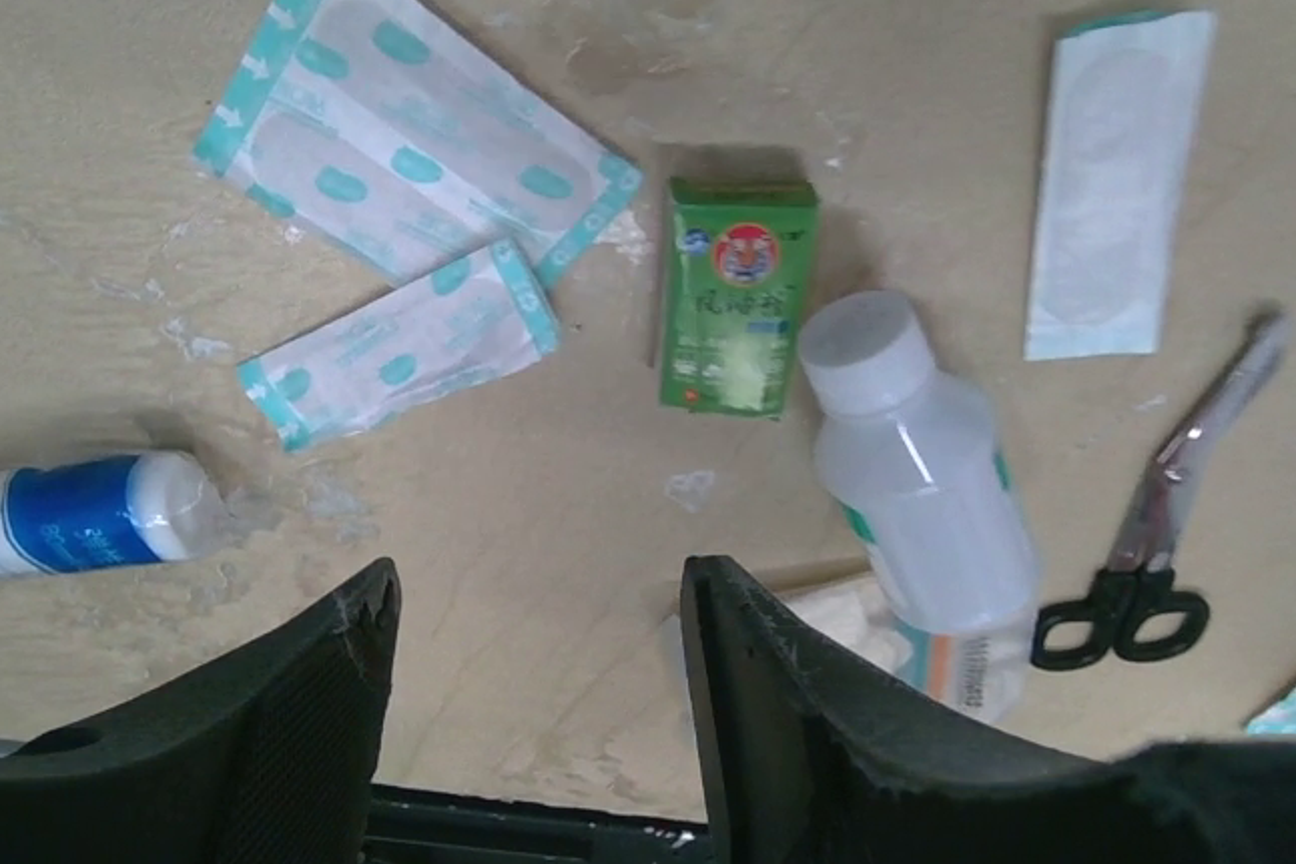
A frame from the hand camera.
depth from camera for the white bottle at 905,450
Give it in centimetres. Reply in plain English.
It's roughly 21 cm from the lens.
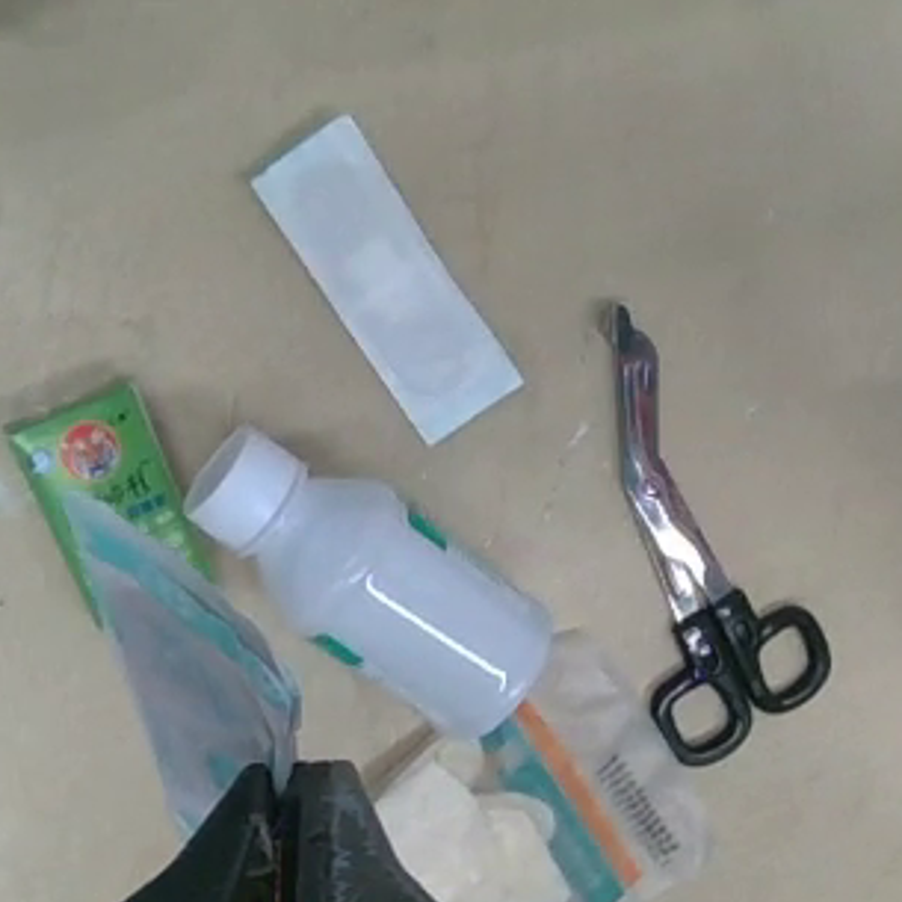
depth from camera for the white bottle at 382,592
Give it in centimetres. Reply in plain English.
It's roughly 32 cm from the lens.
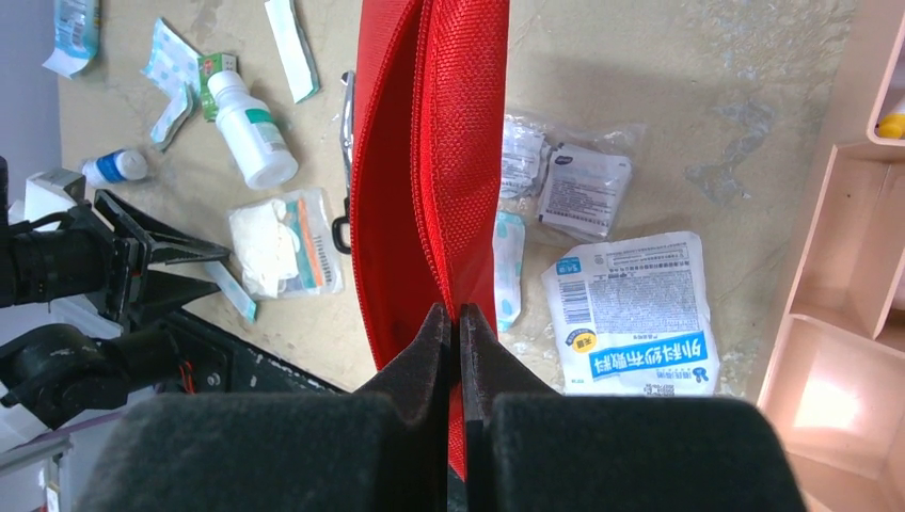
depth from camera for the red pouch
Give it in centimetres. Reply in plain English.
It's roughly 11 cm from the lens.
